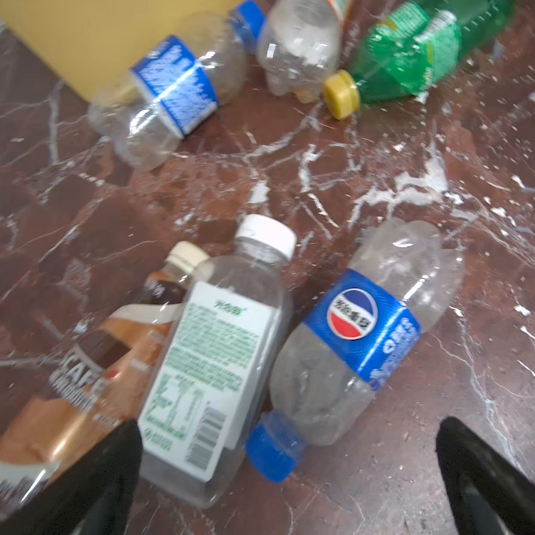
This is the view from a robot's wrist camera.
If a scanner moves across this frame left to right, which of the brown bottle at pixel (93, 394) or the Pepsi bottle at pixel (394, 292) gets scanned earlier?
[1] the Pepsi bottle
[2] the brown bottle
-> [2] the brown bottle
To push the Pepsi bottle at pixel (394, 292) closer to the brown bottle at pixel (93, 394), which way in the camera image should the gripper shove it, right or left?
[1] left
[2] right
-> [1] left
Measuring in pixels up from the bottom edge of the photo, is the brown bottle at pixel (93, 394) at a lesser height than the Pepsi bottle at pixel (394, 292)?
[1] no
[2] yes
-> [2] yes
